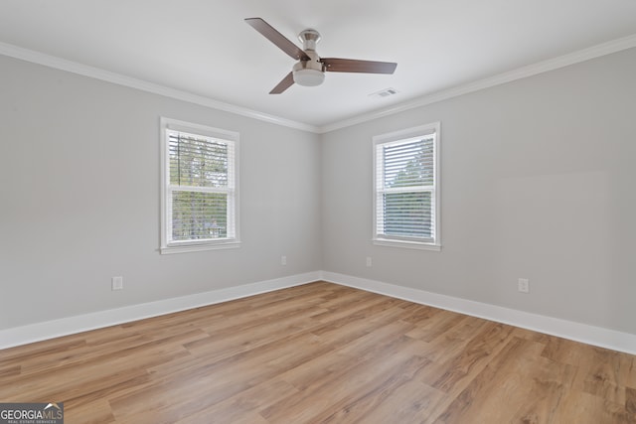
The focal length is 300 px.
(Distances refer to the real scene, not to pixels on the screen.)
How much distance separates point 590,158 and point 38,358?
4888 mm

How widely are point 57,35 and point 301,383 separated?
129 inches

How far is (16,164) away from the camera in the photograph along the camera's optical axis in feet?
8.48

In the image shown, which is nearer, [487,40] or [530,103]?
[487,40]

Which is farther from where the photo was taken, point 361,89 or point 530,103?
point 361,89

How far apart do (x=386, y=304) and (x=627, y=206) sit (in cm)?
244

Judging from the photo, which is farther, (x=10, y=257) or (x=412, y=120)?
(x=412, y=120)

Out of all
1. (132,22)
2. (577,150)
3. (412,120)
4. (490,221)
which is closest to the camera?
(132,22)

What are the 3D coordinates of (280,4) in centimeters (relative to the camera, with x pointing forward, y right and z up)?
(203, -26, 143)

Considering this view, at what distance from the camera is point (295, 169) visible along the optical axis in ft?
15.5

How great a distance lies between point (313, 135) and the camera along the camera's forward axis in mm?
5008

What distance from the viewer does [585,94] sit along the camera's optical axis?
8.65 ft

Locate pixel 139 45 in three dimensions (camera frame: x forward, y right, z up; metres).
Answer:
(2.52, -1.52, 1.42)

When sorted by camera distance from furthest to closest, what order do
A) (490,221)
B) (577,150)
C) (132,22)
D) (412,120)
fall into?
(412,120) → (490,221) → (577,150) → (132,22)

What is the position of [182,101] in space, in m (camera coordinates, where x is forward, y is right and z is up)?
(3.54, -1.62, 1.32)

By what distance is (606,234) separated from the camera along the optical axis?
2.53m

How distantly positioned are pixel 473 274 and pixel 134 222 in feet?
12.4

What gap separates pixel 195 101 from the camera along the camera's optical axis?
363cm

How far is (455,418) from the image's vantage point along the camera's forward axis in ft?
5.42

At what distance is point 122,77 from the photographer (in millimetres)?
3082

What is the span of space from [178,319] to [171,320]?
7cm

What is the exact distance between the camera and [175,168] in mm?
3512

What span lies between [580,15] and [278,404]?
3.36 m
